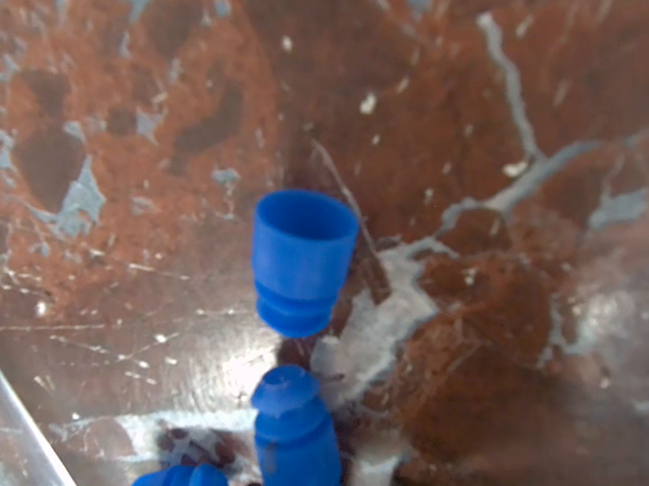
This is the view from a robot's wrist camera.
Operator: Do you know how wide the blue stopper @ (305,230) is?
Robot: 1.4 centimetres.
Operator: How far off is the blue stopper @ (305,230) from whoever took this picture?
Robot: 6.4 centimetres.
